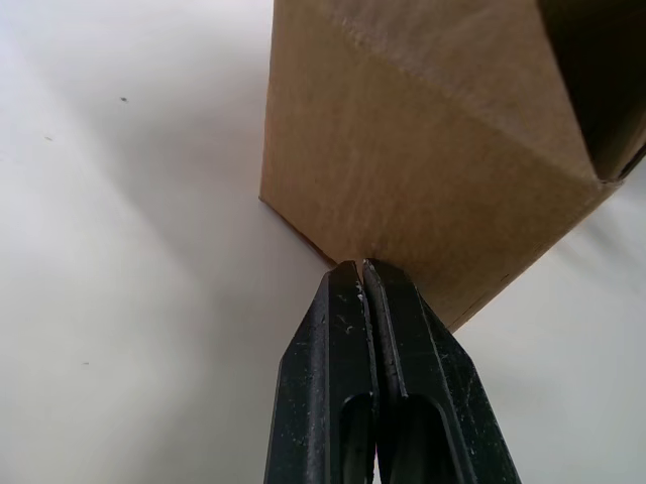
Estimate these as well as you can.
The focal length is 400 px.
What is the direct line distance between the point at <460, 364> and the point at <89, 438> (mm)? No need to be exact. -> 74
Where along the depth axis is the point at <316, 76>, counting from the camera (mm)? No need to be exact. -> 76
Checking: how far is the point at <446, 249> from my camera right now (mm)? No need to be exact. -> 79
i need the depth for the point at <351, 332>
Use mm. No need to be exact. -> 66
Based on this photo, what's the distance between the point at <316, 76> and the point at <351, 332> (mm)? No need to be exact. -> 48
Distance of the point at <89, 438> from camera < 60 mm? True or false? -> false
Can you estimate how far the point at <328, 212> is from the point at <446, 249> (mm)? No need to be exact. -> 32
